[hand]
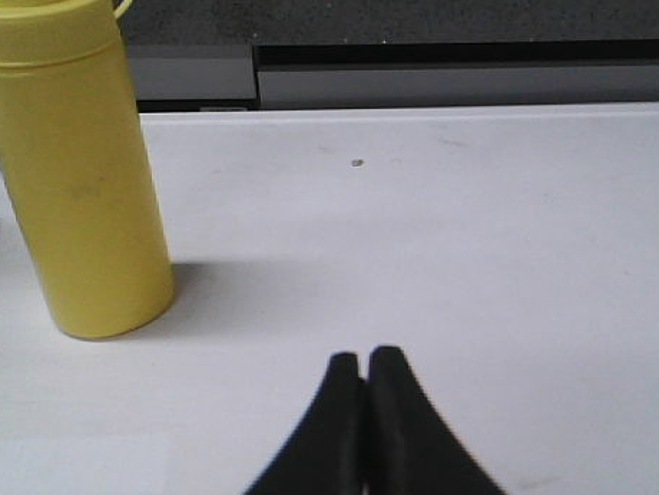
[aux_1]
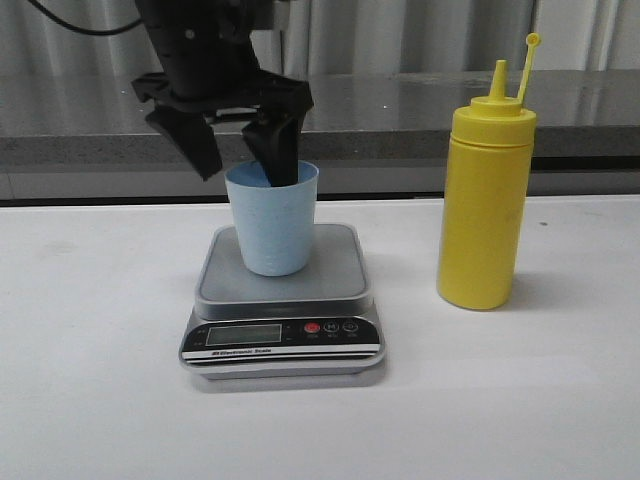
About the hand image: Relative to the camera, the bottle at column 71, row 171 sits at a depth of 30.6 centimetres.
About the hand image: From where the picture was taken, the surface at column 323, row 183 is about 48.0 centimetres away.
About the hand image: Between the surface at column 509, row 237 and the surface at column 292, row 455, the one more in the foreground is the surface at column 292, row 455.
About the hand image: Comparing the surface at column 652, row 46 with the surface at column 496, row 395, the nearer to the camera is the surface at column 496, row 395.
